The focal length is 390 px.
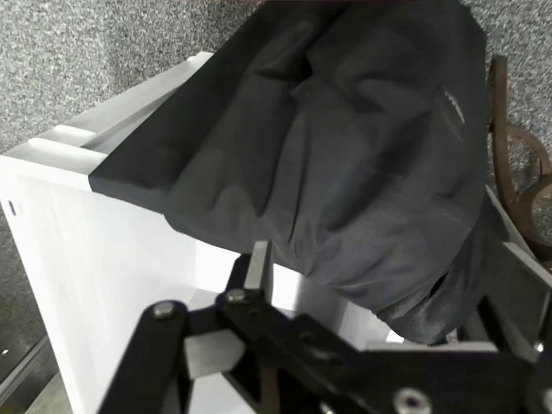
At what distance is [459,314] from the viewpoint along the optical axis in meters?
0.327

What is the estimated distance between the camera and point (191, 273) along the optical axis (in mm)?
960

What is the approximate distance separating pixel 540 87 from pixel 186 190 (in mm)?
910

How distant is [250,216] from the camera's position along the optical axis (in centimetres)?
31.8

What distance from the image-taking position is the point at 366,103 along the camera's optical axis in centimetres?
34.3

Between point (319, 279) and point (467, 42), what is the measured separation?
15.34 inches

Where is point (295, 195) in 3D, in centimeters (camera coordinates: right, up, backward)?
(1.6, 1.0, -31.8)

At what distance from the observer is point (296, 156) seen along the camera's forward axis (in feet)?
1.080

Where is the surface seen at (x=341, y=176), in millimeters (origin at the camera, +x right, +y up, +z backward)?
(53, 24, -313)

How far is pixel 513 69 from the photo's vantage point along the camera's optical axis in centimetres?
86.4

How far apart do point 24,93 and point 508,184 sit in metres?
1.323

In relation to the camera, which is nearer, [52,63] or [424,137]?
[424,137]

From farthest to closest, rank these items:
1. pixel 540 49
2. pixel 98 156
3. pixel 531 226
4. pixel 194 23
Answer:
pixel 194 23 > pixel 540 49 > pixel 531 226 > pixel 98 156

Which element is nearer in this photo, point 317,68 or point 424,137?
point 424,137

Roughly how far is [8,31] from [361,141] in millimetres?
1190

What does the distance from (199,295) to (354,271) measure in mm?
761

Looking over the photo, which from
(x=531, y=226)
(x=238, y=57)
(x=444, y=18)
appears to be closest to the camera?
(x=444, y=18)

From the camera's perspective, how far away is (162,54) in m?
1.044

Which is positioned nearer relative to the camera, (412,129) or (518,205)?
(412,129)

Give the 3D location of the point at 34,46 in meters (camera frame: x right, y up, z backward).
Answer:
(-0.653, 0.438, -1.117)

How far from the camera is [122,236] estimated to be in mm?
588

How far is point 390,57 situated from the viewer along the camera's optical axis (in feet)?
1.235

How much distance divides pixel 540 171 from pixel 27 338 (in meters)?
2.223
